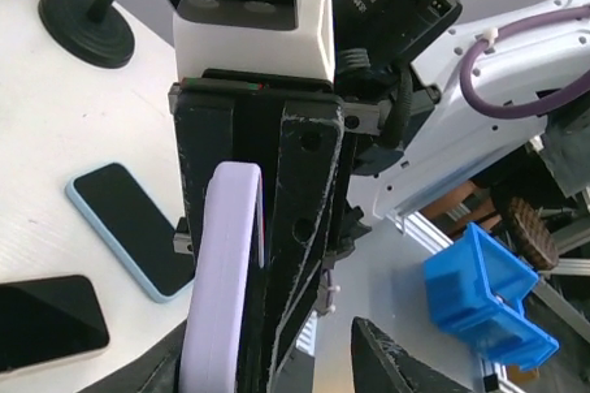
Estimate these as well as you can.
(1) lateral offset of the phone at column 108, row 197 from the gripper fingers? No need to be exact.
Solution: 7 inches to the left
(2) How far past the fingertips, in the pointing direction, is the phone at column 108, row 197? No need to be exact.
Solution: 11 inches
